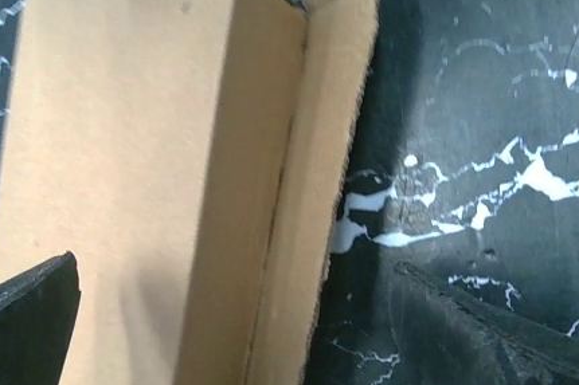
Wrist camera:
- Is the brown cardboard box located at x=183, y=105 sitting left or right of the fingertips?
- left
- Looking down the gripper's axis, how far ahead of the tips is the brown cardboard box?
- 4.4 centimetres
